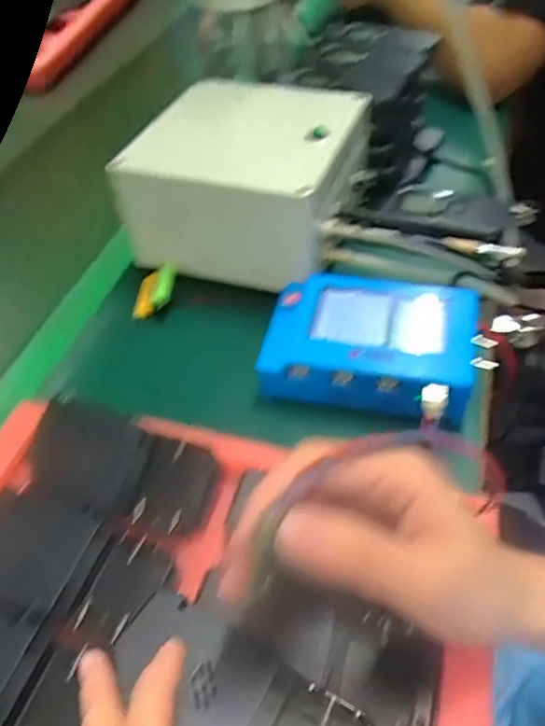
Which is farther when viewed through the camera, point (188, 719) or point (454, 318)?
point (454, 318)

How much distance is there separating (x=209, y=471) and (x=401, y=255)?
23.2 cm

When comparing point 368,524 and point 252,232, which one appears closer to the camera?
point 368,524

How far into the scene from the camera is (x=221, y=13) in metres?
0.507

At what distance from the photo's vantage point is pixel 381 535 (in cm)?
21.1

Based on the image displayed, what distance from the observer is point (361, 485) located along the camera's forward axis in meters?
0.219

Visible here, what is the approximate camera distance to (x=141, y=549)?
31.6cm

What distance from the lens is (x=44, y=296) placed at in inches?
41.21

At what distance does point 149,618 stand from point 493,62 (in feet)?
2.397

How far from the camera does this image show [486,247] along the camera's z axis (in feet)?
1.606

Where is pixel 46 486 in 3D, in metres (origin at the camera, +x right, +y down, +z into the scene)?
(-0.130, 0.071, 0.334)

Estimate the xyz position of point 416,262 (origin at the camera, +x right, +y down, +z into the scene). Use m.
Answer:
(0.113, -0.078, 0.453)

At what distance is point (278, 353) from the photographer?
0.390 metres

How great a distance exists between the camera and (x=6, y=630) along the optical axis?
0.284 meters

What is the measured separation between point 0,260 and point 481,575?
3.248ft

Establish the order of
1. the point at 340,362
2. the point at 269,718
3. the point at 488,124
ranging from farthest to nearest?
the point at 488,124, the point at 340,362, the point at 269,718

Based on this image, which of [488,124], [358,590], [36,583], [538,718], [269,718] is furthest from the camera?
[488,124]

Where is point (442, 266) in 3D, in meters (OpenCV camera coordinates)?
(0.133, -0.075, 0.453)

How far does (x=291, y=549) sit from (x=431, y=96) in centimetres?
66.5

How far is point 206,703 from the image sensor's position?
0.235 meters

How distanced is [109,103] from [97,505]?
68.3 cm

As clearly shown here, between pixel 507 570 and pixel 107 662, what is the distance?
0.562 feet

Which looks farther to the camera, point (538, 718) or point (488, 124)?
point (488, 124)
